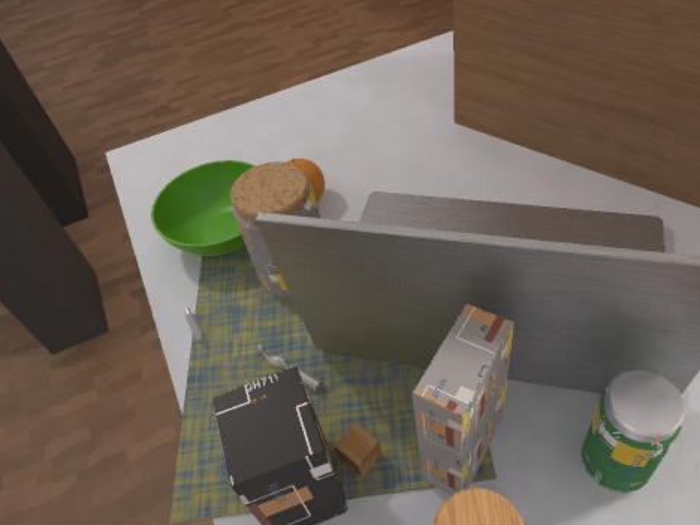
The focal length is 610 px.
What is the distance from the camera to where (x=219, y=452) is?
582mm

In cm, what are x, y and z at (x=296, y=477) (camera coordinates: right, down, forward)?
(-3.9, 15.8, 44.6)

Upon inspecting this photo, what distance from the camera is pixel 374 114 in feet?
2.954

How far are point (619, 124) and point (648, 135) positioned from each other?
3.4 centimetres

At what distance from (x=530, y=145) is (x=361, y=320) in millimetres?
397

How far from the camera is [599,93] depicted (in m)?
0.685

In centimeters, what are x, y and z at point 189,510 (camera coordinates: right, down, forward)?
(-14.4, 22.3, 54.9)

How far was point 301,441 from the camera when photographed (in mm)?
436

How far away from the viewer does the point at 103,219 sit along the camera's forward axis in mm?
2253

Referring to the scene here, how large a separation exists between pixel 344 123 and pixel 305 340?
37.8 cm

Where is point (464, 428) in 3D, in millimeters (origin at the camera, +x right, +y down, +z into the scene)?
(80, 115, 415)

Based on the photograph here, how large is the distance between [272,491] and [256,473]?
3.2 cm

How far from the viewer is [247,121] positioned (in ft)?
3.048

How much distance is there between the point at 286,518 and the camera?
492mm

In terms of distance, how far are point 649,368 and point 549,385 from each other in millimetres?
100

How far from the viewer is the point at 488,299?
47.1 centimetres

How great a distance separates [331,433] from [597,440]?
0.791ft

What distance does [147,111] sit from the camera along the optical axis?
267.3 cm
